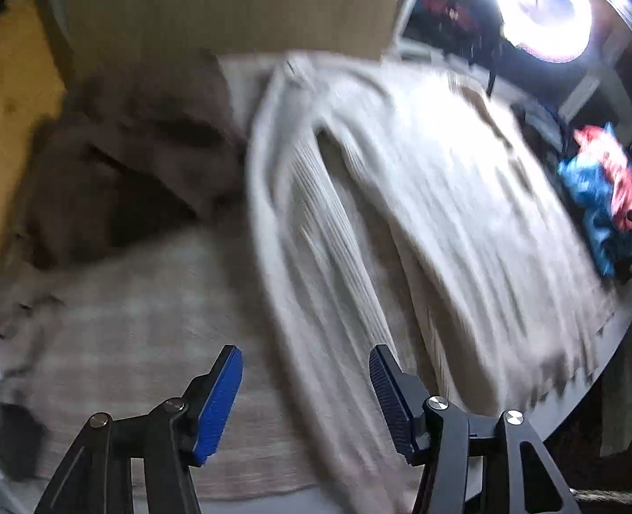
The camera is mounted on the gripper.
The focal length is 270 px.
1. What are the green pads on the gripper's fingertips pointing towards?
The pads are blue, not green.
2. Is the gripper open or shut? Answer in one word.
Open
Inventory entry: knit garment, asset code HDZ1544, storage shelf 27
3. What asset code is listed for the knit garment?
HDZ1544
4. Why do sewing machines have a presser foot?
It holds the fabric flat against the feed dogs so that it moves evenly while being stitched.
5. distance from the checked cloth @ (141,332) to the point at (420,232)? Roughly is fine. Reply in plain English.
The segment joining the checked cloth @ (141,332) and the point at (420,232) has a length of 27 cm.
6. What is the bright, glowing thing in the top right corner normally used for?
It is a light, used to illuminate the area around it.
